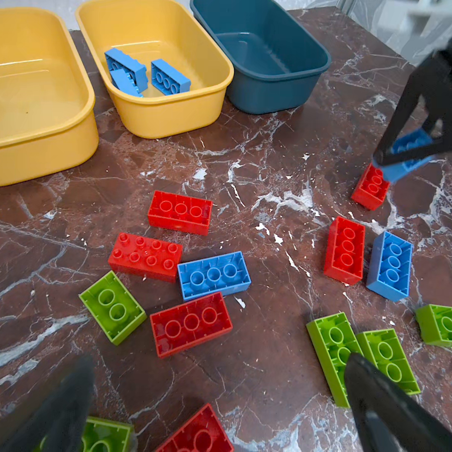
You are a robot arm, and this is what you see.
A person stands opposite the camera, facing it. Is 'reach right from the blue brick at [218, 274]' the right advice for getting the green brick at [118, 313]?

yes

If the image were rotated 180 degrees, which side of the blue brick at [218, 274] would the green brick at [118, 313] be on, left or right?

right

